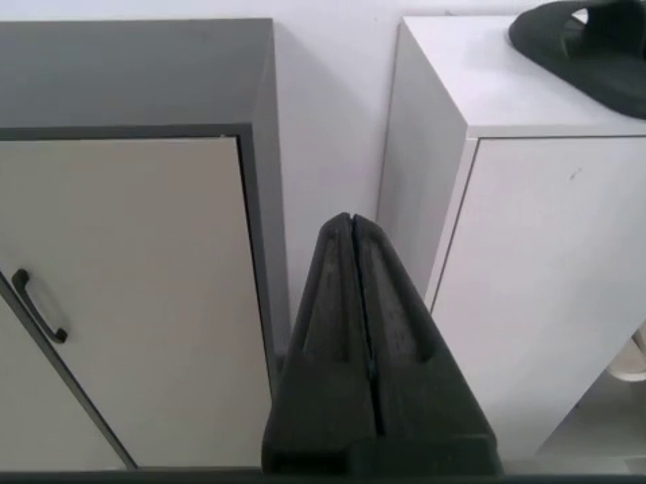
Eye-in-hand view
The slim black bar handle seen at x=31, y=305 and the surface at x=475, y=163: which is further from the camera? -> the slim black bar handle seen at x=31, y=305
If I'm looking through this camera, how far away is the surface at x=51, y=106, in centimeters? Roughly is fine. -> 34 cm
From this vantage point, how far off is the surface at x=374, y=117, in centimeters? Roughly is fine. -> 65 cm
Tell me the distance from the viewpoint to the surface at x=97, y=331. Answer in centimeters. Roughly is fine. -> 49 cm
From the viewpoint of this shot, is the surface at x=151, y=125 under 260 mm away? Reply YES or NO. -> NO
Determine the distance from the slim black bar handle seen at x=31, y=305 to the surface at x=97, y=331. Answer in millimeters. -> 76 mm
